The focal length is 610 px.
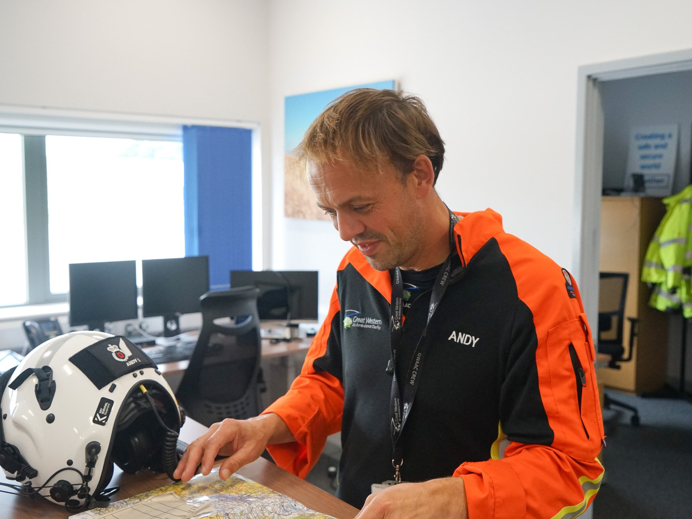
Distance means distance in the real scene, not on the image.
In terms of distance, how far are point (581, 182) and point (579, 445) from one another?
2.11m

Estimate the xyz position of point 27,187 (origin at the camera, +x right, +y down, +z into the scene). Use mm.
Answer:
(-2120, -480, 4074)

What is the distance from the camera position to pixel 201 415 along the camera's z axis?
3243mm

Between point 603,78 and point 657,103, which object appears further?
point 657,103

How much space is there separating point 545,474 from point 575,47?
2450mm

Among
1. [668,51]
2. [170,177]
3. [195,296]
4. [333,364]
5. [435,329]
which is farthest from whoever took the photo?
[170,177]

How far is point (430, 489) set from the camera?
98cm

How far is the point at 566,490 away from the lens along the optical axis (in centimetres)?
101

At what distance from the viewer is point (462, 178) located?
3456 mm

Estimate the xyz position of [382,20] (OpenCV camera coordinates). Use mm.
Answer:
(230, -1516, 3889)

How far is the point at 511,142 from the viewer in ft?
10.5

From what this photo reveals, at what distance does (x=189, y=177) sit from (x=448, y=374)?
12.3ft

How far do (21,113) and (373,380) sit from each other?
11.3 feet

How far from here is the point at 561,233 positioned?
3.02 metres

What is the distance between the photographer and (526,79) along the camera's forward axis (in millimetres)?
3117

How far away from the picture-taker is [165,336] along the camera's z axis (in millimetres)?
3861

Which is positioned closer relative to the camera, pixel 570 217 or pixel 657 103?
pixel 570 217

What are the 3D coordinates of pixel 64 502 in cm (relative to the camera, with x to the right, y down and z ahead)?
(-53, 46, 115)

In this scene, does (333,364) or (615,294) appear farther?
(615,294)

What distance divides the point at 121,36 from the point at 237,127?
1046 millimetres

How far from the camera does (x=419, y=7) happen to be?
3638 millimetres

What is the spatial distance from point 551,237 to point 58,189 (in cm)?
326

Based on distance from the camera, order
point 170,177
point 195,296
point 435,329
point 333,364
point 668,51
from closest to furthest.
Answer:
point 435,329 → point 333,364 → point 668,51 → point 195,296 → point 170,177
